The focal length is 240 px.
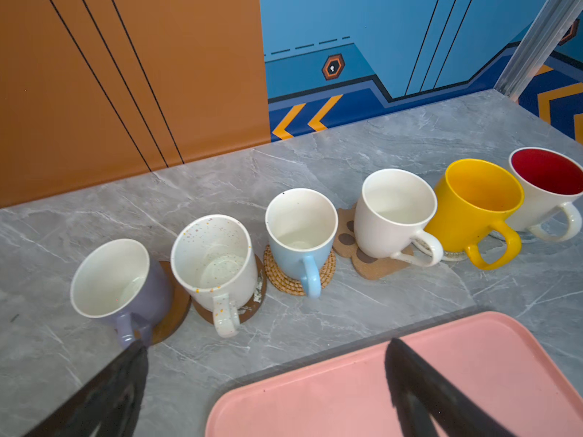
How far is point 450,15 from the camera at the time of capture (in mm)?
487

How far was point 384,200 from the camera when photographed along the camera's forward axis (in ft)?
1.133

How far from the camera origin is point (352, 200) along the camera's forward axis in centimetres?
44.0

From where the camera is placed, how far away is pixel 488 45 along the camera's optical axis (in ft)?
1.856

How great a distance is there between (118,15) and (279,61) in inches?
9.90

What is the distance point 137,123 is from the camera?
0.430 meters

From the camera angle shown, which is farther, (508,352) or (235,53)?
(235,53)

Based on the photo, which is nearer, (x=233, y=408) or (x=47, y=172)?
(x=233, y=408)

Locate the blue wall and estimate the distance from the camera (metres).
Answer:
(398, 46), 0.498 metres

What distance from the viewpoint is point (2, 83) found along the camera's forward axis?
0.320 m

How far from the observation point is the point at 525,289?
0.356 m

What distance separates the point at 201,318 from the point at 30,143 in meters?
0.431

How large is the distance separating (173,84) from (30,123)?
0.815ft

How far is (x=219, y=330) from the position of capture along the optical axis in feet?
0.762

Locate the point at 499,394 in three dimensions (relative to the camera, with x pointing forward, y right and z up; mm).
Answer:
(289, 219, -175)

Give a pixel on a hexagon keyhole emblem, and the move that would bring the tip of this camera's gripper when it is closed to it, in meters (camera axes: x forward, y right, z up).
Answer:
(333, 68), offset (0.390, 0.089, 0.324)

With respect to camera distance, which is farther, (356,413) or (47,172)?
(47,172)

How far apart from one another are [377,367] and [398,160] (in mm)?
345

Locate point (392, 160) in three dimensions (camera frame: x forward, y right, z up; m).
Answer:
(0.495, 0.191, 0.107)
